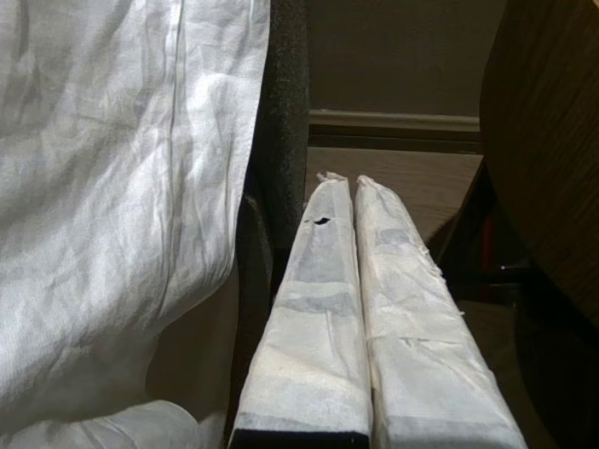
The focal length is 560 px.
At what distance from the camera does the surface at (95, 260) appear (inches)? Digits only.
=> 7.4
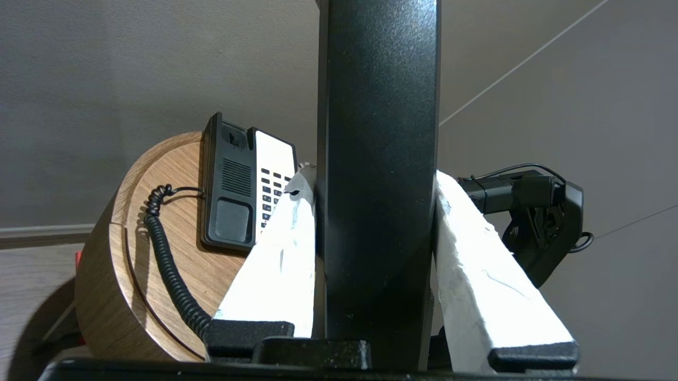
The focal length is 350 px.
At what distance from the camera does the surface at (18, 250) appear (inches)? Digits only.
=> 29.3
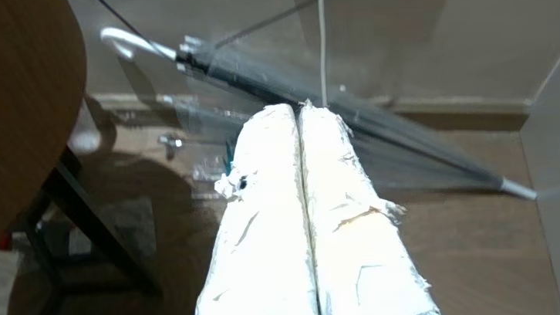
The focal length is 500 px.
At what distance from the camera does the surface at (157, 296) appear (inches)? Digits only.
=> 30.2
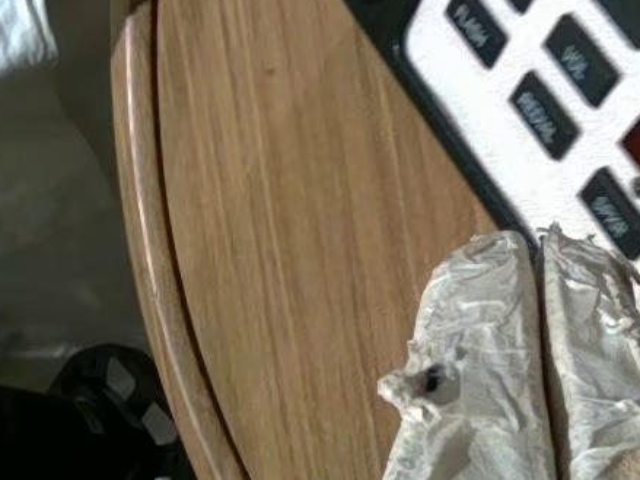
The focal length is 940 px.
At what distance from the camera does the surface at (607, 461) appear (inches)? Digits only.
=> 3.3
